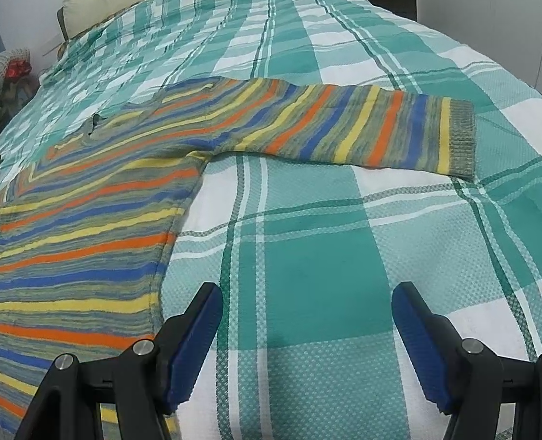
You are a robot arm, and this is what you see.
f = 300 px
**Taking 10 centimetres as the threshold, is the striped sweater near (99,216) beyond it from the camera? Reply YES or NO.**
YES

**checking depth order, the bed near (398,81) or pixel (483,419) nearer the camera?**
The nearer one is pixel (483,419).

